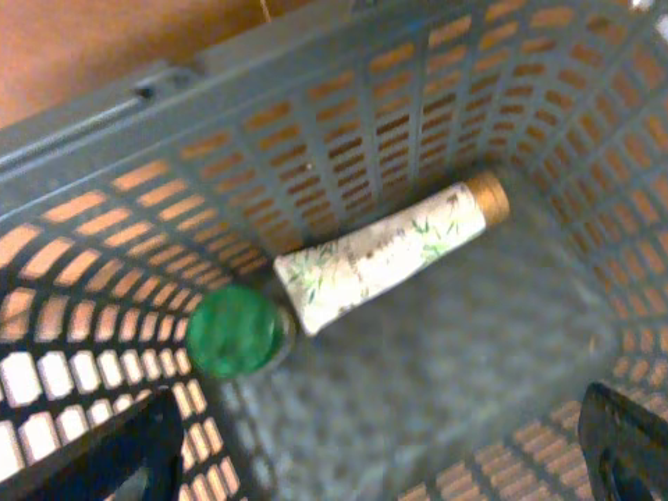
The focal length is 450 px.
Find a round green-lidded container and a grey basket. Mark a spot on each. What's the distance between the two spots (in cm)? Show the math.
Round green-lidded container: pixel (241, 327), depth ≈ 33.1 cm
Grey basket: pixel (640, 109), depth ≈ 27.6 cm
Gap in the image plane ≈ 29.9 cm
Depth gap = 33.1 - 27.6 = 5.5 cm
Distance = sqrt(gap in the image plane^2 + depth gap^2) = sqrt(29.9^2 + 5.5^2) = 30.4 cm
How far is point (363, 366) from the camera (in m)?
0.404
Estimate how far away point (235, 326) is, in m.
0.331
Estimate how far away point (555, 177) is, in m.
0.389
